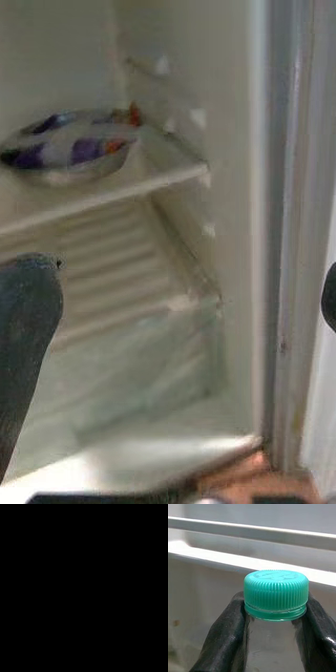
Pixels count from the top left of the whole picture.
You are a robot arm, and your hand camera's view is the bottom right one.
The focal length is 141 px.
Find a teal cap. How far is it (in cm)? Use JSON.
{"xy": [276, 593], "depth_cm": 6.0}
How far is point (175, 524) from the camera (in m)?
0.214
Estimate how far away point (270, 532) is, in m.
0.164
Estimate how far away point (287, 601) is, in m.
0.061
